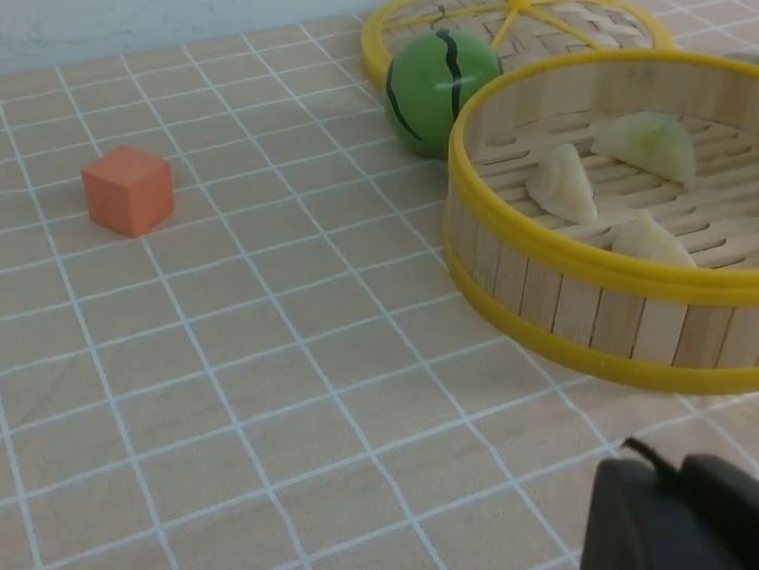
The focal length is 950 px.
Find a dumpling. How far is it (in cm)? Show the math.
Position in the image: (555, 184)
Opposite edges: (533, 199), (587, 179)
Apparent span = sqrt((587 - 533)**2 + (199 - 179)**2) = 58 px
True span ~ 2.9 cm
Distance = focal length * true span / apparent span = 950 * 2.9 / 58 = 47.5 cm
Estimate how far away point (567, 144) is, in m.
0.516
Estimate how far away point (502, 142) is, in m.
0.555
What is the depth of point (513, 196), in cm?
51.9
